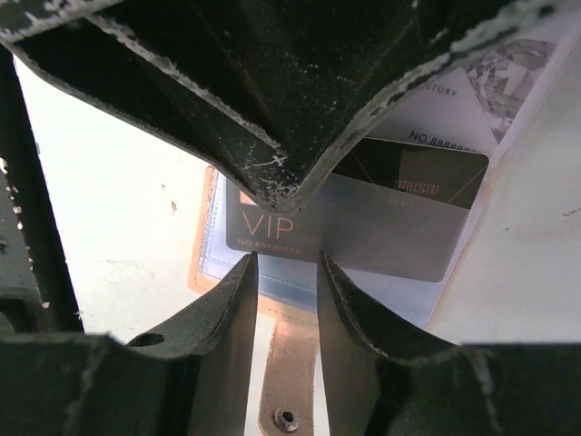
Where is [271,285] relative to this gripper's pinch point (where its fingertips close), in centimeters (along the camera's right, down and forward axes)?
(-0.6, 1.1, 1.3)

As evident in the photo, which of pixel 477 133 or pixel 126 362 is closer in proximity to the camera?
pixel 126 362

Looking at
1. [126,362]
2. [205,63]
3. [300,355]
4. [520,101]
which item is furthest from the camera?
[300,355]

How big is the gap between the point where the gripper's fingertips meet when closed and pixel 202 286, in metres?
0.04

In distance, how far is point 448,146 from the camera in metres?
0.13

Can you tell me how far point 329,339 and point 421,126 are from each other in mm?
75

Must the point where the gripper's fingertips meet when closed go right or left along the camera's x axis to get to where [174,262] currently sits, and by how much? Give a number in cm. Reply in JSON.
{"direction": "left", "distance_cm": 4.9}

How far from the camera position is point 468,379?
33 millimetres

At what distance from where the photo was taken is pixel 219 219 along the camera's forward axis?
6.31 inches

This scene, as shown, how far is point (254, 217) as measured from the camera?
0.15 m

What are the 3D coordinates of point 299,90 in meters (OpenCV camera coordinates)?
(0.002, -0.024, 0.072)

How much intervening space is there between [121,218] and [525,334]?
178 millimetres

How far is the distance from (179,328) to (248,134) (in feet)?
0.14

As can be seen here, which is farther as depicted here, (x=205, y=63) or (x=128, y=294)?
(x=128, y=294)

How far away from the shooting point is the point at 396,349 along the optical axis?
67 mm

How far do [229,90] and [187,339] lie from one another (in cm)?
4.8

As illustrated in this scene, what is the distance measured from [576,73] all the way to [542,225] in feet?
0.18

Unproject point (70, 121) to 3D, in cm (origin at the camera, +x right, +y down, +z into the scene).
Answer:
(-8.7, -3.8, 15.3)

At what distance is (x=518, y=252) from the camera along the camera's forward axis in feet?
0.50

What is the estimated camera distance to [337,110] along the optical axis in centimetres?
7.2

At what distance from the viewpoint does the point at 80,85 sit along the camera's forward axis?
0.07 metres

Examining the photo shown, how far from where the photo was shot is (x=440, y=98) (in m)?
0.12

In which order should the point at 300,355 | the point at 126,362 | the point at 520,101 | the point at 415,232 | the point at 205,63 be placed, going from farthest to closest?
the point at 300,355 > the point at 415,232 > the point at 520,101 > the point at 205,63 > the point at 126,362

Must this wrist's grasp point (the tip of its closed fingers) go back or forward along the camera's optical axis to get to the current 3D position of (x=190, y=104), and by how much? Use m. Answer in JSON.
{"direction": "back", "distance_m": 0.064}

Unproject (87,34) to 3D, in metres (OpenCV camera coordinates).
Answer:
(-0.036, -0.032, 0.068)

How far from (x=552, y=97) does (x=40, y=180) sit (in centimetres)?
19.9

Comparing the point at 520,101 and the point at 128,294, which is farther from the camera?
the point at 128,294
